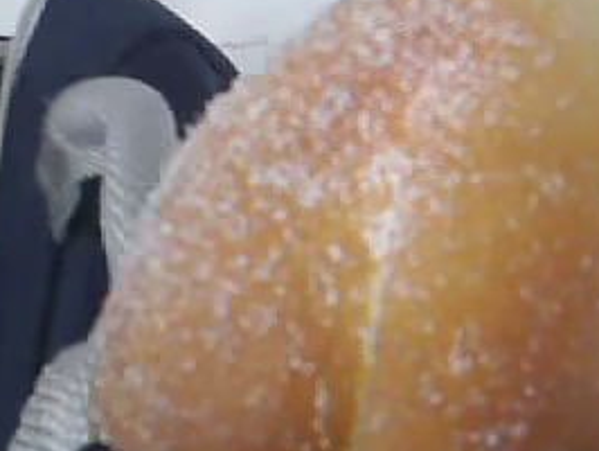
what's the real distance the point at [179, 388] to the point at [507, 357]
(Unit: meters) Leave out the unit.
0.032

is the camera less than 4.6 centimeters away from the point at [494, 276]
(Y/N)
N

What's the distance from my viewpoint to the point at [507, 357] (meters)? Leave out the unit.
0.099

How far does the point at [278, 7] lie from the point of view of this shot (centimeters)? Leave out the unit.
51.2

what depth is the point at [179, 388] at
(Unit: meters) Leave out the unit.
0.106

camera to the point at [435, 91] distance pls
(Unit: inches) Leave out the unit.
4.2

